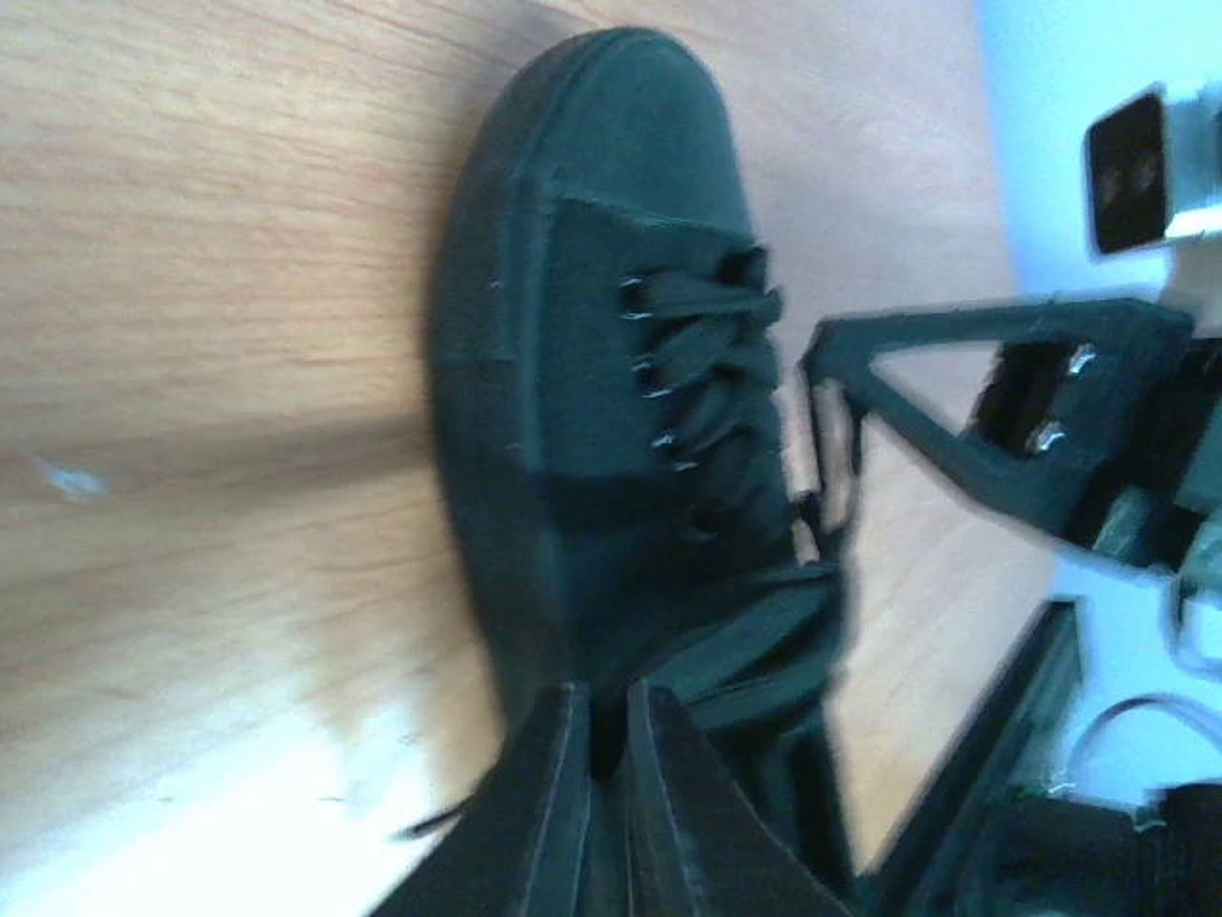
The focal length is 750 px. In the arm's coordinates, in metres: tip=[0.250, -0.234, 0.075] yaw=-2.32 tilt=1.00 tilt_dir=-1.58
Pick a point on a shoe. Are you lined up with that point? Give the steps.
Shoe: pixel (604, 377)
Where the gripper would land if it went straight down: (335, 686)
Error right in the image ~ 0.035 m
Error up in the image ~ 0.060 m
Image right, in the arm's axes = (cos(yaw), sin(yaw)) = (cos(-2.32), sin(-2.32)) = (-0.681, -0.732)
Image up, in the arm's axes = (-sin(yaw), cos(yaw)) = (0.732, -0.681)
Move = error right * image right + error up * image up = 0.035 * (-0.681, -0.732) + 0.060 * (0.732, -0.681) = (0.020, -0.066) m
Goal = tip + move = (0.250, -0.234) + (0.020, -0.066) = (0.270, -0.300) m
Distance to move = sqrt(0.020**2 + (-0.066)**2) = 0.069 m
Lined up (within 0.02 m)? 0.069 >= 0.02, so no
